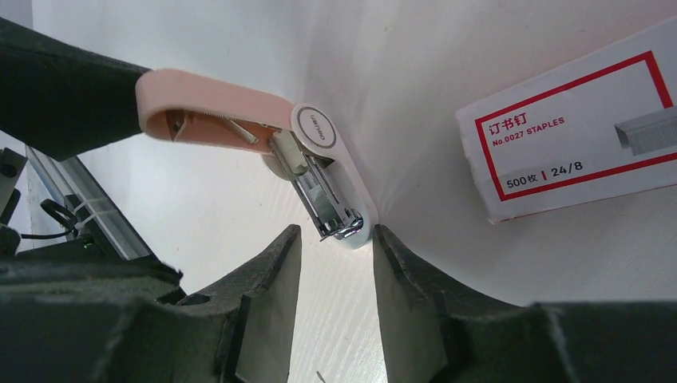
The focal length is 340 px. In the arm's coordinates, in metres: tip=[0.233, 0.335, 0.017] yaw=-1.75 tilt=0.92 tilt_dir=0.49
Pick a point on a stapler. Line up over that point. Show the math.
Stapler: at (330, 171)
Going straight down, the gripper lands at: (337, 231)
Gap right in the image ≈ -0.002 m
Gap up in the image ≈ 0.026 m
Image right, in the arm's axes = (cos(yaw), sin(yaw)) = (cos(-1.75), sin(-1.75)) = (-0.178, -0.984)
Image up, in the arm's axes = (-sin(yaw), cos(yaw)) = (0.984, -0.178)
Move = gap right × image right + gap up × image up = -0.002 × (-0.178, -0.984) + 0.026 × (0.984, -0.178) = (0.026, -0.003) m
Goal = tip + move = (0.233, 0.335) + (0.026, -0.003) = (0.259, 0.332) m
Length of the move = √(0.026² + (-0.003)²) = 0.026 m
Lined up to begin with (within 0.02 m)? 0.026 ≥ 0.02, so no
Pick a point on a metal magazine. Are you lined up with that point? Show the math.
Metal magazine: at (323, 203)
Going straight down, the gripper lands at: (337, 231)
Gap right in the image ≈ 0.000 m
Gap up in the image ≈ 0.014 m
Image right, in the arm's axes = (cos(yaw), sin(yaw)) = (cos(-1.75), sin(-1.75)) = (-0.178, -0.984)
Image up, in the arm's axes = (-sin(yaw), cos(yaw)) = (0.984, -0.178)
Move = gap right × image right + gap up × image up = 0.000 × (-0.178, -0.984) + 0.014 × (0.984, -0.178) = (0.014, -0.002) m
Goal = tip + move = (0.233, 0.335) + (0.014, -0.002) = (0.247, 0.333) m
Length of the move = √(0.014² + (-0.002)²) = 0.014 m
Lined up (within 0.02 m)? 0.014 < 0.02, so yes
